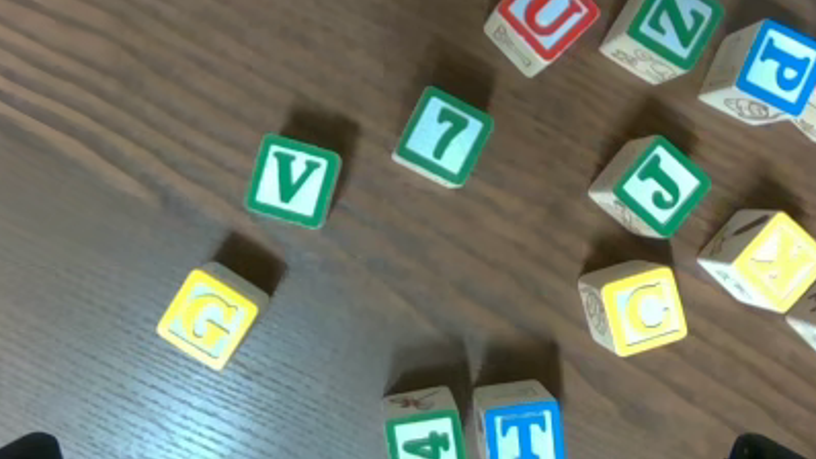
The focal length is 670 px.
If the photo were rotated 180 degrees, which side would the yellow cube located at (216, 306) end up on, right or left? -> Right
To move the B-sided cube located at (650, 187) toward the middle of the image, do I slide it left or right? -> Left
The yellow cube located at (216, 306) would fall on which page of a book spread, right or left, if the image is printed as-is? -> Left
